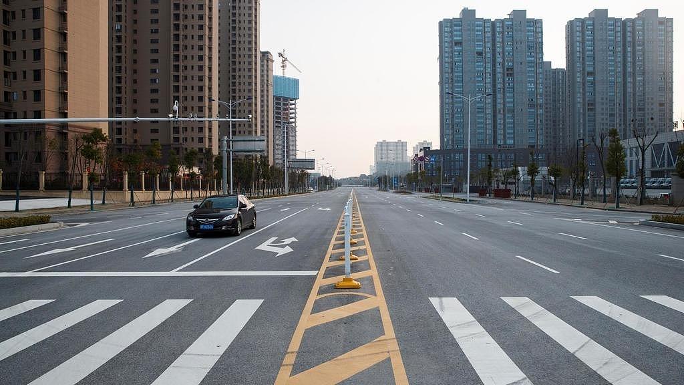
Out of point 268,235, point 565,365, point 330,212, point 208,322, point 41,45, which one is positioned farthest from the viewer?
point 41,45

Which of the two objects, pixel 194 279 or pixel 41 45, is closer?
pixel 194 279

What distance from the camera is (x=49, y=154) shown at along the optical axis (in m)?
58.1

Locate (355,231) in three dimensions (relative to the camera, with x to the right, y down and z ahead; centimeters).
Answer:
(51, 154, 1992)

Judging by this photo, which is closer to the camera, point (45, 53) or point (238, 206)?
point (238, 206)

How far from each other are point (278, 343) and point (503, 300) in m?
3.92

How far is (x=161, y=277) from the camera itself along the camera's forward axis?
10227 millimetres

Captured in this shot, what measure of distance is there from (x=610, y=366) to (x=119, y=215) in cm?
3513

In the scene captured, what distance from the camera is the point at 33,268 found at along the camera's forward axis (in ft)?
37.8

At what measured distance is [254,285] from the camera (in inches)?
364

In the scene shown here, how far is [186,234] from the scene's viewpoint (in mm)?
19094

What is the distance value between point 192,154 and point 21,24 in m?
29.5

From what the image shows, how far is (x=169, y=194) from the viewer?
70500 mm

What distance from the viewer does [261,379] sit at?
4715 millimetres

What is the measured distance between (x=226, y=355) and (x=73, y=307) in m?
3.69

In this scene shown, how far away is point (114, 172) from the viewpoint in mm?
57469

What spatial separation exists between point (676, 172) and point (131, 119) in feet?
133

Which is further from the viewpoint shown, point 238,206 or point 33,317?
point 238,206

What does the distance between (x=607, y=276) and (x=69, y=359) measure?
9.49 metres

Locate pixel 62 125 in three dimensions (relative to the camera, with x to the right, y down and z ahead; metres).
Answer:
(-38.52, -9.25, 69.44)

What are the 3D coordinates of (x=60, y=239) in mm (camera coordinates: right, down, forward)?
(-10301, 1723, 18438)

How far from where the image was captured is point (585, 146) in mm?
51719

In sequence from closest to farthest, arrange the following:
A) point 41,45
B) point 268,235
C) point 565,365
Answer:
1. point 565,365
2. point 268,235
3. point 41,45
